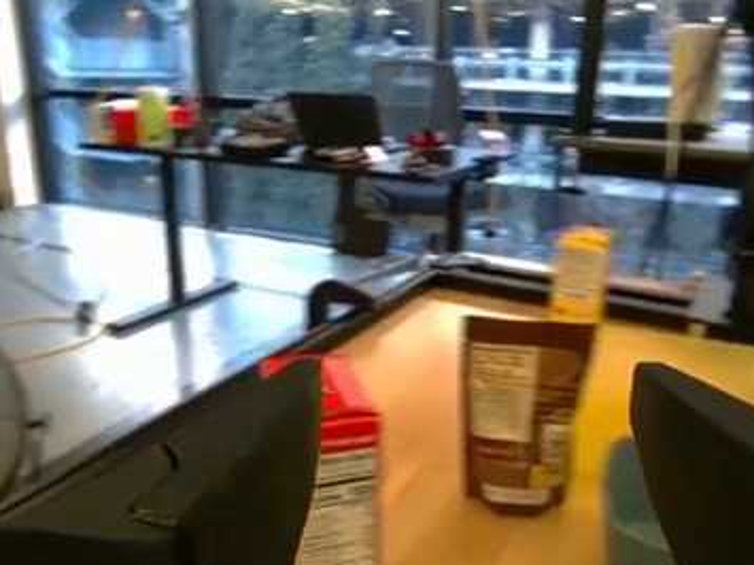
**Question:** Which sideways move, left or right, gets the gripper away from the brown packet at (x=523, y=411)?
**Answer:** left

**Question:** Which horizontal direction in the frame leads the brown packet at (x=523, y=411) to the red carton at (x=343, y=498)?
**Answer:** left

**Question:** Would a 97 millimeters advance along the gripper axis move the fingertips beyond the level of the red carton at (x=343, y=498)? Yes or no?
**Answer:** no

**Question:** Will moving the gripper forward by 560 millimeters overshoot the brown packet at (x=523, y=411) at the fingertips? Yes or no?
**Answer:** yes

